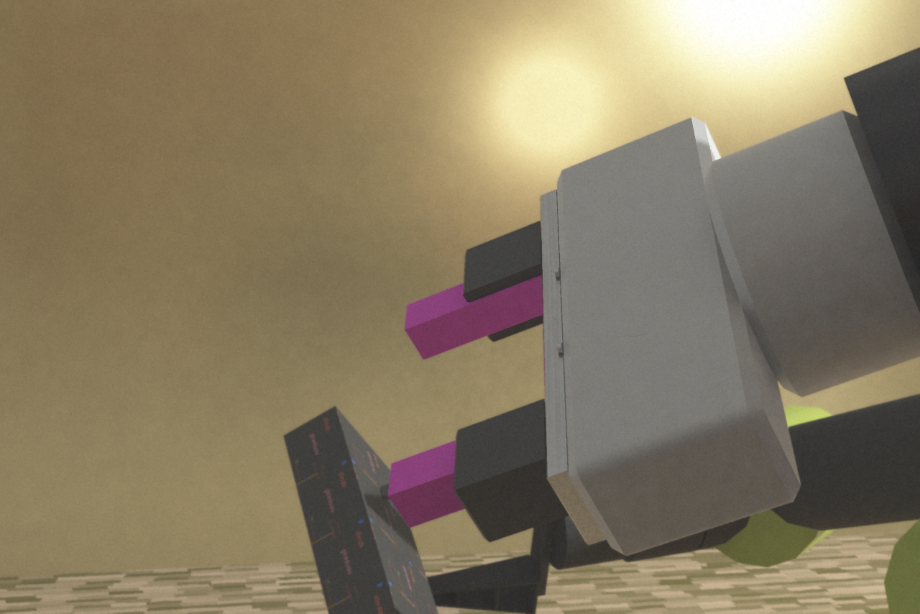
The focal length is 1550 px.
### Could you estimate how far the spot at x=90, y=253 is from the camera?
371 cm.

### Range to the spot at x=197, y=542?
380 cm.

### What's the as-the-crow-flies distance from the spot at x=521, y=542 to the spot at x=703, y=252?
351 cm.

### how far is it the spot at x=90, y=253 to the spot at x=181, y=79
47 cm.

